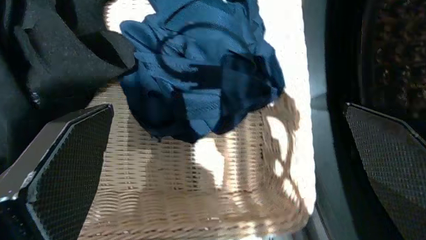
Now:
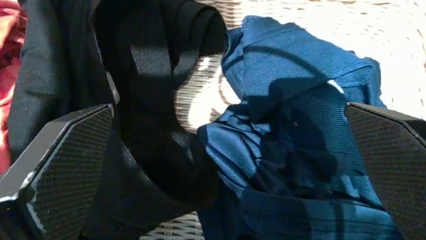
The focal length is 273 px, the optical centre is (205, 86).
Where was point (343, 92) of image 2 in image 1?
[226, 2]
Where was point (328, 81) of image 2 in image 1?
out of view
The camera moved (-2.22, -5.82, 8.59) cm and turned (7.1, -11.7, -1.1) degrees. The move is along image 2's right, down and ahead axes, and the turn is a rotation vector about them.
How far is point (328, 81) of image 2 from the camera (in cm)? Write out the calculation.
Match in image 1: out of view, so can't triangulate
Depth by eye ≈ 20.4 cm
